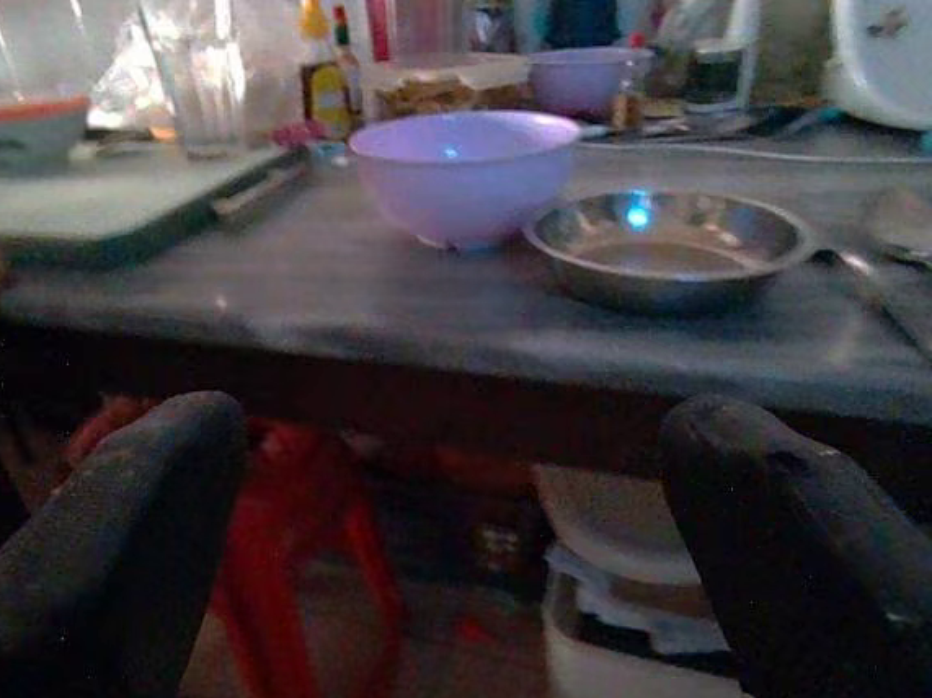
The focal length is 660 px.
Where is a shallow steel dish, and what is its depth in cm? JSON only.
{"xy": [640, 251], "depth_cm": 36.2}
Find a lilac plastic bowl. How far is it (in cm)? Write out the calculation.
Pixel: (472, 203)
Edge pixels: (364, 187), (571, 174)
Size in the image = √((571 − 364)² + (187 − 174)²) = 207 px
Physical size ≈ 12.1 cm
Depth = focal length × physical size / size in the image = 660 × 12.1 / 207 = 38.6 cm
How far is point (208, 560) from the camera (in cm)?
8.5
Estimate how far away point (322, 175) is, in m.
0.548
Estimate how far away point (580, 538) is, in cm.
74.6
